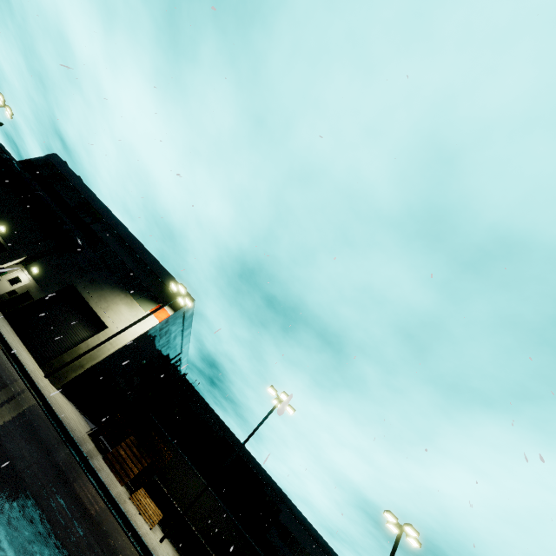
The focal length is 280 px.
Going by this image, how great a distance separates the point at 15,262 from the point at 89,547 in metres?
23.5

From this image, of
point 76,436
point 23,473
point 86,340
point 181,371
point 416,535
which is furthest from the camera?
point 181,371

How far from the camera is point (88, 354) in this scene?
19562 millimetres

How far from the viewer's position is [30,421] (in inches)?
367

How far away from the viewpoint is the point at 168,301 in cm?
2183

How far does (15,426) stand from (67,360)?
1363 cm

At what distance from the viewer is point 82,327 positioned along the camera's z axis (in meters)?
21.0

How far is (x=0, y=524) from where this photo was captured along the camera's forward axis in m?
4.26

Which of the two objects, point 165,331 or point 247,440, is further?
point 165,331

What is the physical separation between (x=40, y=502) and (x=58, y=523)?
635mm

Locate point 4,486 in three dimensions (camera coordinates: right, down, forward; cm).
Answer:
(-501, 383, 509)

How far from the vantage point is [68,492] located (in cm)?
797

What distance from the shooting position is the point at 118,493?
42.2 feet

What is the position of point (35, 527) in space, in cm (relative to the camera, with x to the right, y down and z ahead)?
(-445, 457, 509)

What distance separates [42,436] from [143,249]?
18.9 metres

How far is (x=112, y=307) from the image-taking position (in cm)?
2219

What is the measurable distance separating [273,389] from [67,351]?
1468 cm

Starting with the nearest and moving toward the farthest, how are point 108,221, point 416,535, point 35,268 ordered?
point 416,535 < point 35,268 < point 108,221

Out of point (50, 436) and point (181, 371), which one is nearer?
point (50, 436)

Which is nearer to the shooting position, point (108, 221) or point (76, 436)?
point (76, 436)

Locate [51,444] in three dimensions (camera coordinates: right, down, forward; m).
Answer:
(-7.94, 5.83, 9.75)

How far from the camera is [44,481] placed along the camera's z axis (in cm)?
694

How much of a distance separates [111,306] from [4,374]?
40.4 ft
